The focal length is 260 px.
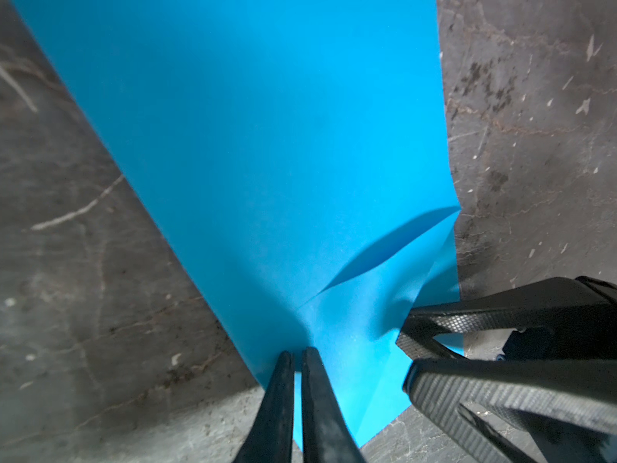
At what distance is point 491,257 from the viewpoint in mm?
136

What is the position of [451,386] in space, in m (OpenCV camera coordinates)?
(0.045, 0.046, 0.087)

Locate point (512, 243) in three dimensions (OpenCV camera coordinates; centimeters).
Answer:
(10.6, 0.5, 14.0)

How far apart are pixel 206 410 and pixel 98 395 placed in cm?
3.3

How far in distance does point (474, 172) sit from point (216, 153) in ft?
0.339

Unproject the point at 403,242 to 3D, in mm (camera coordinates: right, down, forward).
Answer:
(36, 4, 103)

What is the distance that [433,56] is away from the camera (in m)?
0.084

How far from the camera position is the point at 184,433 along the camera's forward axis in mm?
88

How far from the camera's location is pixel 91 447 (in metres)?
0.076

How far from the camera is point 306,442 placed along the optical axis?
0.071m

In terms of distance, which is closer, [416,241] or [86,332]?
[86,332]

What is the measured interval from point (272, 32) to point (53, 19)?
1.73 inches

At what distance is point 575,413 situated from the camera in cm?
7.7

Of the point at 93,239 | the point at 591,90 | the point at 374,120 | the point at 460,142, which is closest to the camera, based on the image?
the point at 93,239

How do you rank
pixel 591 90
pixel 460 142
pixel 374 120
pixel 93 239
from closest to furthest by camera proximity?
pixel 93 239
pixel 374 120
pixel 460 142
pixel 591 90

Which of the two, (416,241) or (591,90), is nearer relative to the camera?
(416,241)

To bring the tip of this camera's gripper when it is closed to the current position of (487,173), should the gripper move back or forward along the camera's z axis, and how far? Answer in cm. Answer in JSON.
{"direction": "forward", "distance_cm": 1.8}

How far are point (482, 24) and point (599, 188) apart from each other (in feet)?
0.480

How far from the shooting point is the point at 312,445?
0.220 ft

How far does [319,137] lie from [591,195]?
0.190 metres

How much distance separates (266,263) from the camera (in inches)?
3.18

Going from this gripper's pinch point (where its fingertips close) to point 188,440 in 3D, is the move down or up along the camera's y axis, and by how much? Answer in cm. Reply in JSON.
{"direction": "down", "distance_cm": 2.0}

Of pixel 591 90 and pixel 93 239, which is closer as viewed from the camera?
pixel 93 239

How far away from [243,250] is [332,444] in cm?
5.0

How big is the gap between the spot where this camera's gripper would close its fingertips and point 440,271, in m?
0.075

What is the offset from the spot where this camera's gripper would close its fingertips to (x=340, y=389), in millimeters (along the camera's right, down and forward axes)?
(18, 16, 17)

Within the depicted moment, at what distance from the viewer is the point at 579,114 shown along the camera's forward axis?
5.15 inches
